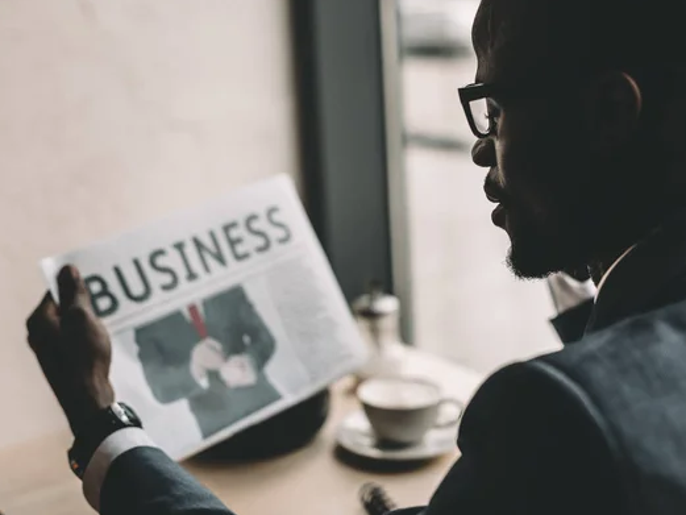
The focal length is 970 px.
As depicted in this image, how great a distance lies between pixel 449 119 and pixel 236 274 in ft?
2.36

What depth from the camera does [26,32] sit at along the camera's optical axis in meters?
1.23

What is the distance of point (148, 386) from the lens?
1.04 metres

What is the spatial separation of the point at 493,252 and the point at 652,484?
1.49 m

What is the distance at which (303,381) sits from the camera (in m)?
1.13

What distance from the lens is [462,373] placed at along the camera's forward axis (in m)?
1.36

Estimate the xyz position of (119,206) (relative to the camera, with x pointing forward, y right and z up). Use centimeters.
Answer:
(134, -31, 7)

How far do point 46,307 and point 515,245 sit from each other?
0.47m

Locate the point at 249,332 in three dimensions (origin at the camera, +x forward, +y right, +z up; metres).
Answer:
(1.13, -0.11, -0.09)

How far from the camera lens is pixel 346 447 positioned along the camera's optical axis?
113 cm

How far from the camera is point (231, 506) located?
103 centimetres

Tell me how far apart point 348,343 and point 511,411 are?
61 cm

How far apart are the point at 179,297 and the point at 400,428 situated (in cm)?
29

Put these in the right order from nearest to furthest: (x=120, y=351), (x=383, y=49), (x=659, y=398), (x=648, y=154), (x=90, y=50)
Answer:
1. (x=659, y=398)
2. (x=648, y=154)
3. (x=120, y=351)
4. (x=90, y=50)
5. (x=383, y=49)

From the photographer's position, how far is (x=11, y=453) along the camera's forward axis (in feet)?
3.98

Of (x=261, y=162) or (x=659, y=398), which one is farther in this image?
(x=261, y=162)

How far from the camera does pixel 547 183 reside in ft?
2.36

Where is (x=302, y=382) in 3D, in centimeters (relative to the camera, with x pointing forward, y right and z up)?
(113, -5, -15)

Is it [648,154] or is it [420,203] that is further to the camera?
[420,203]

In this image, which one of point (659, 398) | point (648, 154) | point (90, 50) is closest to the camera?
point (659, 398)

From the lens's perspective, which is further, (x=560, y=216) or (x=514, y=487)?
(x=560, y=216)

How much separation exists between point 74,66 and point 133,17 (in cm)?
11

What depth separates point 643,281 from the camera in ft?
2.17
